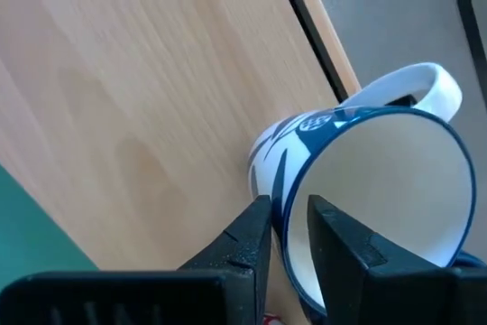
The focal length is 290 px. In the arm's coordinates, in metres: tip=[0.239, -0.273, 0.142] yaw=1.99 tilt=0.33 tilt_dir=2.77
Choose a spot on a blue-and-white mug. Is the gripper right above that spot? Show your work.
Blue-and-white mug: pixel (366, 153)
Going straight down, the gripper lands at: (252, 172)
Gap right in the image ≈ 0.033 m
Gap up in the image ≈ 0.020 m
Image right, in the arm's axes = (cos(yaw), sin(yaw)) = (cos(1.99), sin(1.99)) = (-0.407, 0.913)
Image up, in the arm's axes = (-sin(yaw), cos(yaw)) = (-0.913, -0.407)
Move = gap right × image right + gap up × image up = 0.033 × (-0.407, 0.913) + 0.020 × (-0.913, -0.407) = (-0.032, 0.022) m
Goal = tip + move = (0.239, -0.273) + (-0.032, 0.022) = (0.207, -0.251) m
Distance to move = √((-0.032)² + 0.022²) = 0.039 m
Lined up (within 0.02 m)? 0.039 ≥ 0.02, so no
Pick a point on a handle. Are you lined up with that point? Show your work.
Handle: pixel (418, 77)
Going straight down, the gripper lands at: (252, 172)
Gap right in the image ≈ 0.060 m
Gap up in the image ≈ 0.054 m
Image right, in the arm's axes = (cos(yaw), sin(yaw)) = (cos(1.99), sin(1.99)) = (-0.407, 0.913)
Image up, in the arm's axes = (-sin(yaw), cos(yaw)) = (-0.913, -0.407)
Move = gap right × image right + gap up × image up = 0.060 × (-0.407, 0.913) + 0.054 × (-0.913, -0.407) = (-0.074, 0.033) m
Goal = tip + move = (0.239, -0.273) + (-0.074, 0.033) = (0.165, -0.240) m
Distance to move = √((-0.074)² + 0.033²) = 0.081 m
Lined up (within 0.02 m)? 0.081 ≥ 0.02, so no
